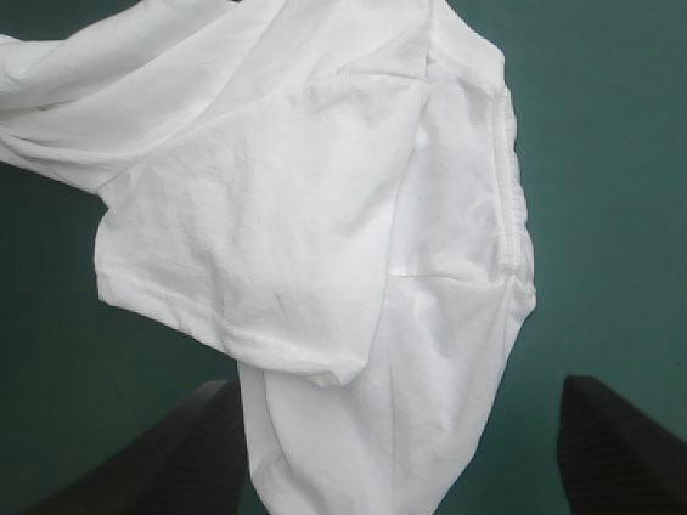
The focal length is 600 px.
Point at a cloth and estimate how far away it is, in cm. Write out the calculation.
Pixel: (300, 164)
Opposite edges: (167, 324), (503, 67)
Apparent span = sqrt((503 - 167)^2 + (324 - 67)^2) = 423 px
True span: about 24.6 cm
Distance from the camera = focal length * true span / apparent span = 600 * 24.6 / 423 = 34.9 cm
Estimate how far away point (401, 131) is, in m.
0.354
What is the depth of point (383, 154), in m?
0.354
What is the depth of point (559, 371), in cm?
31.6
